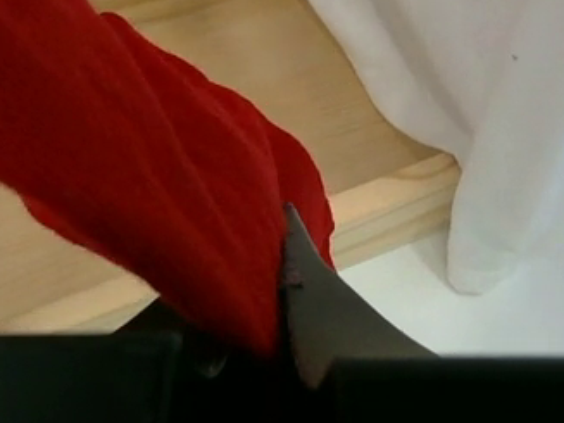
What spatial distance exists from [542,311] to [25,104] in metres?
0.331

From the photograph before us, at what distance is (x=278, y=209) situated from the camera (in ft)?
0.402

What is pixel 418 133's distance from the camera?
37.2 centimetres

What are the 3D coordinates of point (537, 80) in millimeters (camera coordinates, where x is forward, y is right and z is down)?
(238, 91, -47)

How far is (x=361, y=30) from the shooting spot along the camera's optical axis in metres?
0.407

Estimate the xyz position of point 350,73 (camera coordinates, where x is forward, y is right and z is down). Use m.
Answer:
(0.431, 0.045, -0.089)

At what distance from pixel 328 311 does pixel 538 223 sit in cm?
25.1

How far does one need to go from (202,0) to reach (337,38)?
0.105m

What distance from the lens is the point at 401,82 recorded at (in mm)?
393

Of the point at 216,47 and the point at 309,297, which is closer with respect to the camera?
the point at 309,297

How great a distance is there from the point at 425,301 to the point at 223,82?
18.7cm

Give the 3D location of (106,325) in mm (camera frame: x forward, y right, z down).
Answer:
(321, -83, 53)

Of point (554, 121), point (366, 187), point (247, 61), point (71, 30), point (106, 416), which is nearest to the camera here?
point (106, 416)

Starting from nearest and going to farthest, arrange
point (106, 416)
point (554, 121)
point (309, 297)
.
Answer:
point (106, 416) < point (309, 297) < point (554, 121)

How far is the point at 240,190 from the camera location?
109mm

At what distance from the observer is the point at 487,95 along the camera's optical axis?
297mm

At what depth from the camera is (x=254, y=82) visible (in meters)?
0.433

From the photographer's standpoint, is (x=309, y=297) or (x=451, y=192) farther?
(x=451, y=192)

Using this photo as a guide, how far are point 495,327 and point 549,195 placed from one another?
85 millimetres

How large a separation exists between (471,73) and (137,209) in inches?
10.32

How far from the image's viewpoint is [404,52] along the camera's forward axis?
382mm

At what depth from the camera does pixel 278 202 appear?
12.4cm
